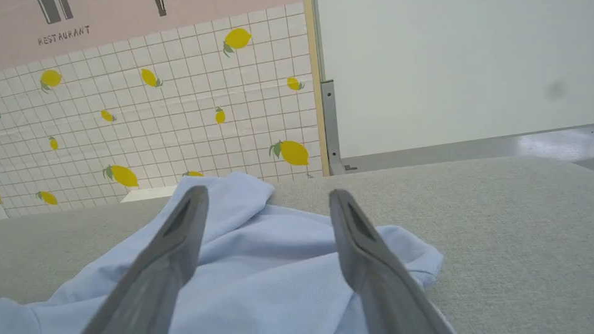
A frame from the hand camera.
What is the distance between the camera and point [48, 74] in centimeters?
about 83.5 centimeters
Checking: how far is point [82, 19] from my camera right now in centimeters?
about 77.5 centimeters
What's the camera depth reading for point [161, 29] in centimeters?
about 80.1 centimeters
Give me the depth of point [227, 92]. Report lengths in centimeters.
about 88.0 centimeters
